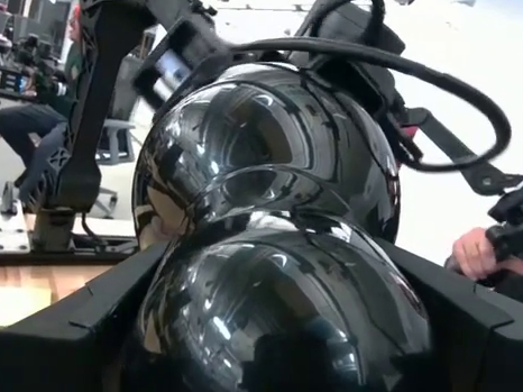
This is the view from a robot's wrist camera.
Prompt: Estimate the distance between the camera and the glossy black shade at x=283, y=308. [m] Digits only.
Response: 0.064

